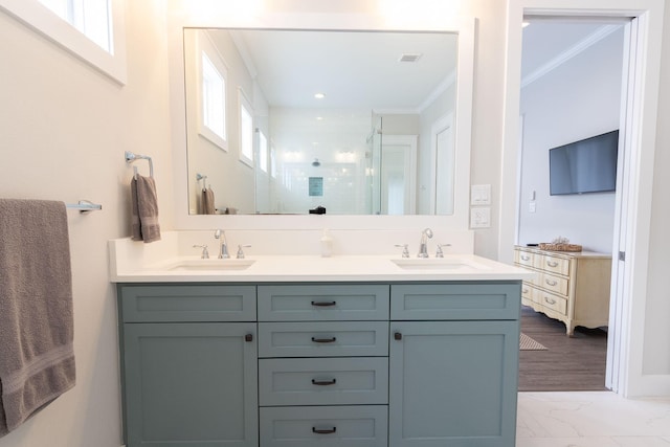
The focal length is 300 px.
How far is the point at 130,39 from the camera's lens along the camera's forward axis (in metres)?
1.33

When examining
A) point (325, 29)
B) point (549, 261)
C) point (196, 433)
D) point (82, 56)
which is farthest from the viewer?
point (549, 261)

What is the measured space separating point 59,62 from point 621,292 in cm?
291

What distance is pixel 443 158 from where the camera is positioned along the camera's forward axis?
1.79m

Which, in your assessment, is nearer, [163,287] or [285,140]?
[163,287]

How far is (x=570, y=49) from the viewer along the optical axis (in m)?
3.12

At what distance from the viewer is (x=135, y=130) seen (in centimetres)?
136

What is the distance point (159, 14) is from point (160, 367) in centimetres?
173

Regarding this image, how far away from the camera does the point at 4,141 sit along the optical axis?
0.81 metres

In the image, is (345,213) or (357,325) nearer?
(357,325)

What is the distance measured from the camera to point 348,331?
4.12ft

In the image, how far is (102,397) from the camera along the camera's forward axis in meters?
1.17

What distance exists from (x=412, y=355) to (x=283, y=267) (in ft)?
2.24

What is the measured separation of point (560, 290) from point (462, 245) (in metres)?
1.73

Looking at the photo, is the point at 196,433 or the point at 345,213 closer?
the point at 196,433

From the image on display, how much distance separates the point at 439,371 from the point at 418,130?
128 cm

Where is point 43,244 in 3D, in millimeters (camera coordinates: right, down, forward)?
(-835, 60, 859)

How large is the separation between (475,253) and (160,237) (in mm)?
1725

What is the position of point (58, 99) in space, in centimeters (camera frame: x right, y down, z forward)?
(-90, -40, 97)

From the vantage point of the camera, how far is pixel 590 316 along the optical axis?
2.65 metres

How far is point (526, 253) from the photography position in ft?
10.5

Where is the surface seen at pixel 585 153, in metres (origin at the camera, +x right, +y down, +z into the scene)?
(2.45, -0.69, 2.94)

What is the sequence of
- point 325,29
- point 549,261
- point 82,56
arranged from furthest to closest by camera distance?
point 549,261 → point 325,29 → point 82,56
